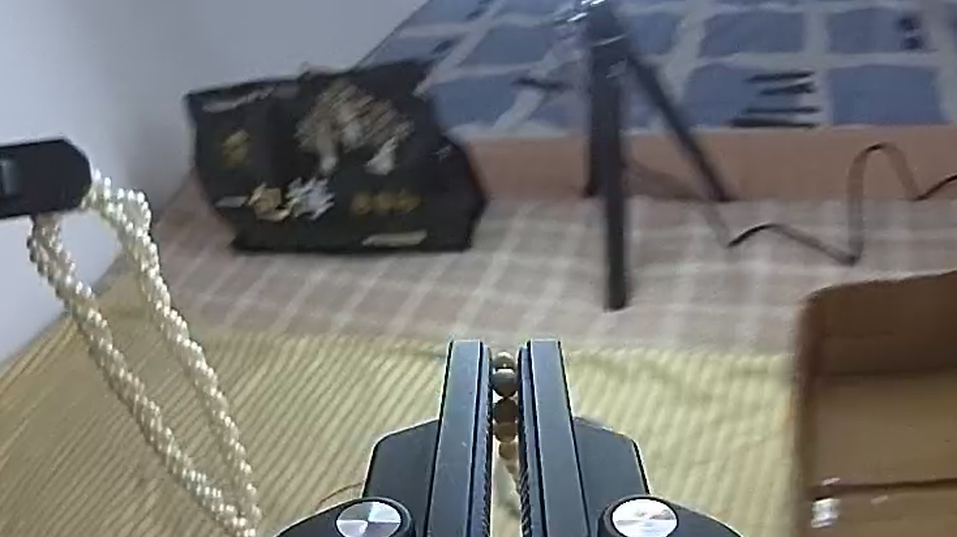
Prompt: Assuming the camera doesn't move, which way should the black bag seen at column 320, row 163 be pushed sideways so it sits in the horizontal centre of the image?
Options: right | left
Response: right

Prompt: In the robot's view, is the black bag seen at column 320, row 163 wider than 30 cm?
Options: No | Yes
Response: No

